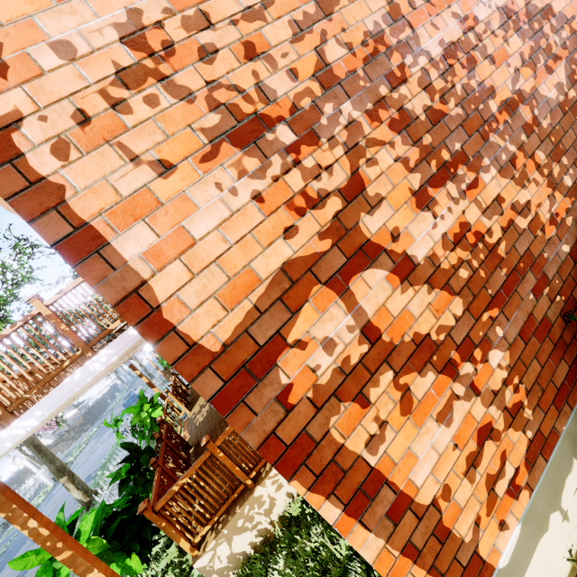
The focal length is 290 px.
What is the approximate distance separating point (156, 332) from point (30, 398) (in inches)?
245

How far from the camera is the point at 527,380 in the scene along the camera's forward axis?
87.5 inches

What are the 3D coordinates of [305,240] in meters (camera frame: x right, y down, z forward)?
(0.10, -0.28, 1.69)

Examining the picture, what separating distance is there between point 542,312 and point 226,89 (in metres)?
2.84

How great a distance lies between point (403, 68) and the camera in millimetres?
2072

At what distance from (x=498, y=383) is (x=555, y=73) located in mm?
2960

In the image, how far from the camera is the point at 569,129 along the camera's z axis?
2.71m

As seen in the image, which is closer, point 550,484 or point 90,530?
point 550,484

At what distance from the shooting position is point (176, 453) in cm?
624

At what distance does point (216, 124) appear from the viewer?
1.57 m

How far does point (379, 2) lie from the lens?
2.05 meters

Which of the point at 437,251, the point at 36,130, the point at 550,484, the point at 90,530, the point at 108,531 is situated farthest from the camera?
the point at 108,531

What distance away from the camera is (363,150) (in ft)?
6.20

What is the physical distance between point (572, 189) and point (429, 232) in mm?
1815

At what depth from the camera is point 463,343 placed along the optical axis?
80.1 inches

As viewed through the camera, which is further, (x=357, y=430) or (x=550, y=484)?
(x=550, y=484)

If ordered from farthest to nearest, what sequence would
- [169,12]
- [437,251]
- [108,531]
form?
[108,531]
[437,251]
[169,12]

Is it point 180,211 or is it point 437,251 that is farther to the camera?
point 437,251

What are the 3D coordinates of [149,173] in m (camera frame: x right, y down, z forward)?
(-0.69, -0.57, 1.44)

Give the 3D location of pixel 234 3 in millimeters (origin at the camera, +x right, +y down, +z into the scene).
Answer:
(-311, -1655, 1673)

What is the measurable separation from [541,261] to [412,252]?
1347 mm

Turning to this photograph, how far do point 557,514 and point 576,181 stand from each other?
283cm

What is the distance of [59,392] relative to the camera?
3.58m
